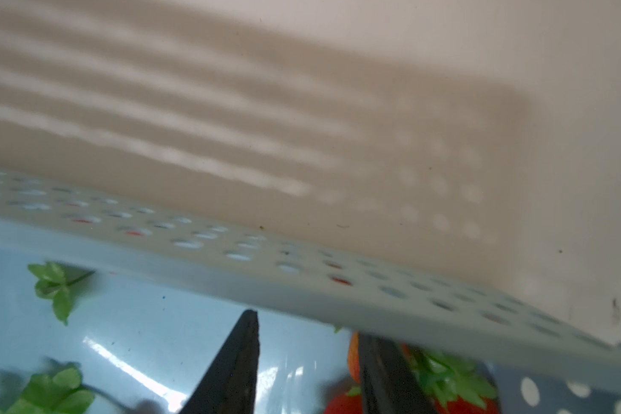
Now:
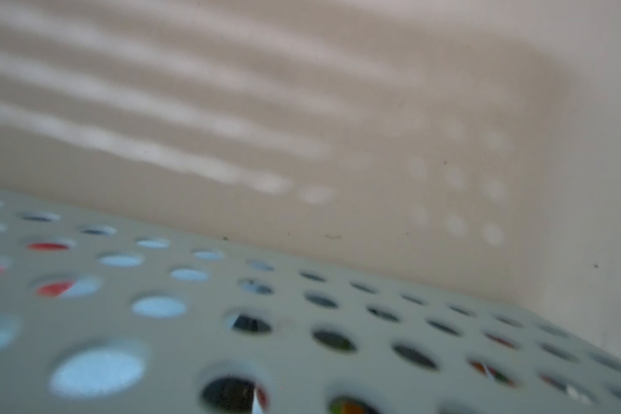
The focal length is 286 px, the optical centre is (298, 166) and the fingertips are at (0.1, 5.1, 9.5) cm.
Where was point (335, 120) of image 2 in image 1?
[344, 140]
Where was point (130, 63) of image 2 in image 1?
[195, 100]
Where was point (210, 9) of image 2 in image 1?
[250, 59]
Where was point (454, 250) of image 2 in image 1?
[440, 242]
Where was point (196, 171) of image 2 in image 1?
[240, 178]
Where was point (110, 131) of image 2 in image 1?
[180, 150]
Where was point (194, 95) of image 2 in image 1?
[239, 123]
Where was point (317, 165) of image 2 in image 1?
[331, 174]
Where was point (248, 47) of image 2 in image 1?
[278, 86]
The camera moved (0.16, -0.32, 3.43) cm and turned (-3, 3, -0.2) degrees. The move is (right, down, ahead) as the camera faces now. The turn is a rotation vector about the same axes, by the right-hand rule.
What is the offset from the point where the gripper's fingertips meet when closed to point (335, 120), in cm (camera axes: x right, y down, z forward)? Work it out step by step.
Match in image 1: (344, 140)
Lens distortion: small
Without the rotation = (344, 140) rotated by (3, -3, 0.2) degrees = (329, 125)
Disparity in x = 329 - 335 = -6 px, too small to triangulate
Depth by eye: about 10.6 cm
Right of the camera = (x - centre x) * depth / focal length = (335 - 298) * 10.6 / 286 = 1.4 cm
Down from the camera = (y - centre y) * depth / focal length = (120 - 166) * 10.6 / 286 = -1.7 cm
Offset = (right, down, depth) - fingertips = (1.4, -1.7, 10.6) - (0.1, 5.1, 9.5) = (1.3, -6.8, 1.1) cm
Is that point where the fingertips would close? no
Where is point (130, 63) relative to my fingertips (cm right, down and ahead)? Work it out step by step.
Match in image 1: (195, 100)
Lens distortion: small
Without the rotation = (195, 100) rotated by (3, -3, 0.2) degrees = (176, 82)
Disparity in x = 176 - 130 = 46 px
Pixels from centre = 176 - 298 = -122 px
Depth = (focal length * move right - pixels from centre * move ahead) / disparity = (286 * 0.16 - (-122) * 3.43) / 46 = (45.76 - (-418.46)) / 46 = 464.22 / 46 = 10.1 cm
Right of the camera: about -6.0 cm
Down from the camera: about -3.4 cm
Offset = (right, down, depth) - fingertips = (-6.0, -3.4, 10.1) - (0.1, 5.1, 9.5) = (-6.1, -8.5, 0.6) cm
Is that point where the fingertips would close? no
